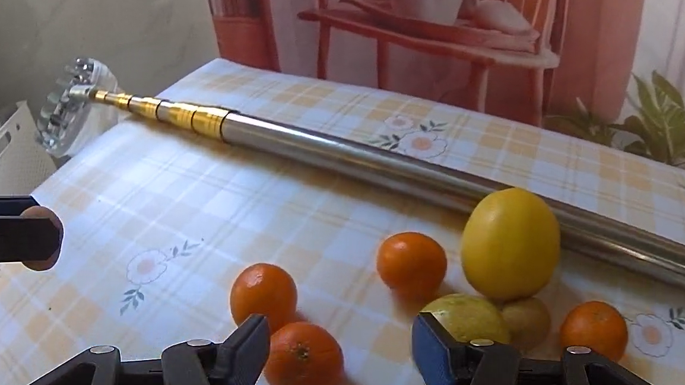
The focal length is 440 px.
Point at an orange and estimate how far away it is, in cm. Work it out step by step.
Pixel: (264, 289)
Opposite edges: (230, 292), (296, 302)
Apparent size = sqrt((296 - 230)**2 + (302 - 292)**2) = 67 px
Real size ~ 3.5 cm
Distance from the camera = focal length * real size / apparent size = 440 * 3.5 / 67 = 23.0 cm
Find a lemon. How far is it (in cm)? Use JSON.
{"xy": [468, 318], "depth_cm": 18.6}
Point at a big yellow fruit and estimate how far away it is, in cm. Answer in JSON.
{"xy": [511, 233], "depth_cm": 21.1}
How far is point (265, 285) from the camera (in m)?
0.22
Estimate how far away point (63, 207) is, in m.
0.34
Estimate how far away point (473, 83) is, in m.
0.67
